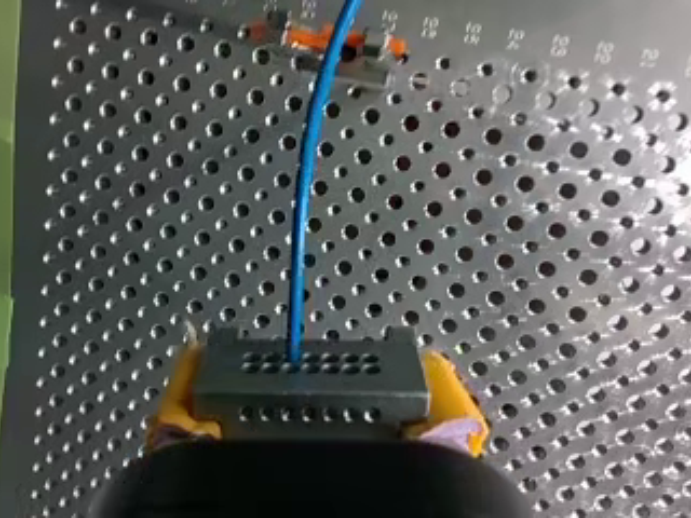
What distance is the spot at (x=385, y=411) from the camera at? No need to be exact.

4 inches

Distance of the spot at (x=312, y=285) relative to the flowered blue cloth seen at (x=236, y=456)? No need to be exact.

no flowered blue cloth in this image

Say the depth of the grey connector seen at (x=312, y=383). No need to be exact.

5 inches

